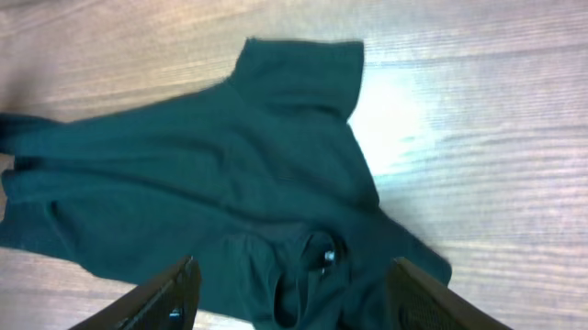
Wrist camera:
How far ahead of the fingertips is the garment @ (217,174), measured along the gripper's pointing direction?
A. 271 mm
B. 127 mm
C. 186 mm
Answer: A.
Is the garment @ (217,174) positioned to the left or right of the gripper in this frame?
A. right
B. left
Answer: B.
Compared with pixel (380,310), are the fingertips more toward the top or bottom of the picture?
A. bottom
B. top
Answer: B.
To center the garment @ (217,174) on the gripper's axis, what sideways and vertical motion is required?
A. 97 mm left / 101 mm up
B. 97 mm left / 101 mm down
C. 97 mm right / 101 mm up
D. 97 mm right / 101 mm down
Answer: B.
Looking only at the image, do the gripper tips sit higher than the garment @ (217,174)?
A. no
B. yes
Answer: A.
